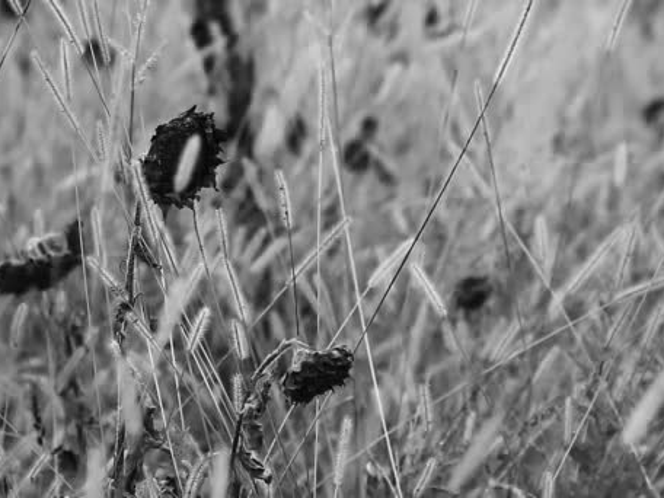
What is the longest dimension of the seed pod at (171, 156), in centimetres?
13 cm

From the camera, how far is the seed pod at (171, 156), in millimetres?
2000 mm

